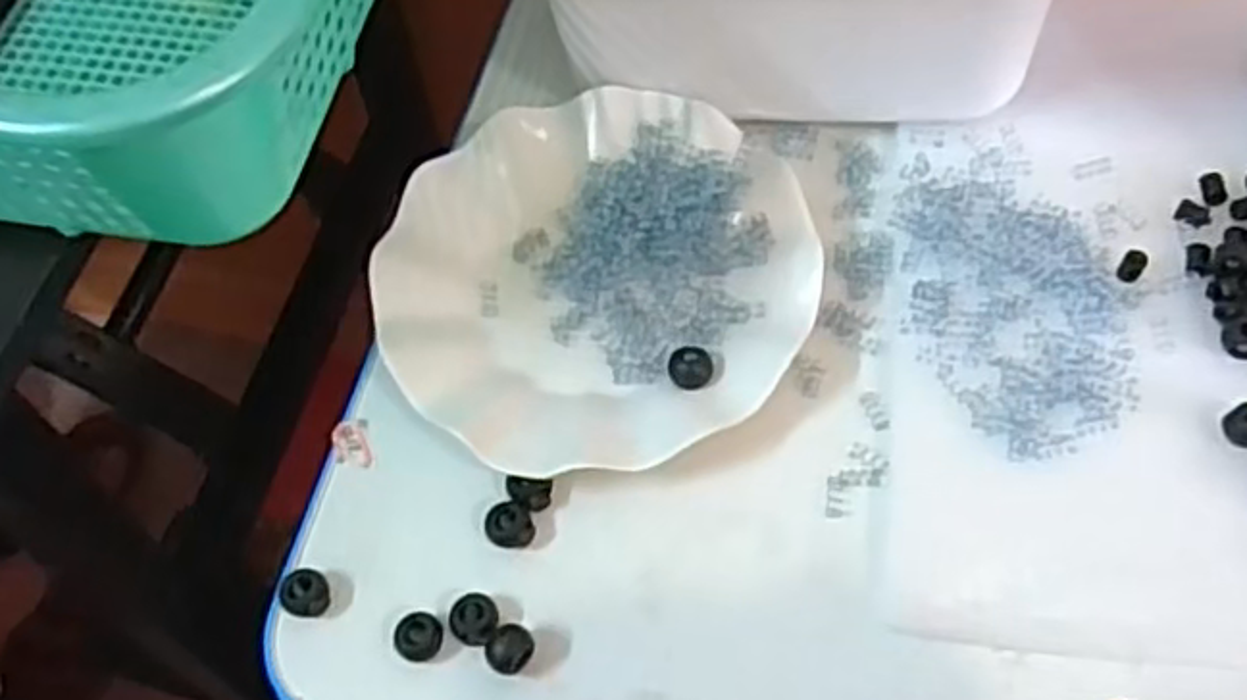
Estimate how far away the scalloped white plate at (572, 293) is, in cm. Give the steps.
Opposite edges: (367, 282), (823, 282)
Physical size ≈ 19.4 cm
Apparent size = 823 − 367 = 456 px
Focal length ≈ 1150 px
Distance from the camera = focal length × physical size ÷ apparent size = 1150 × 19.4 ÷ 456 = 48.9 cm
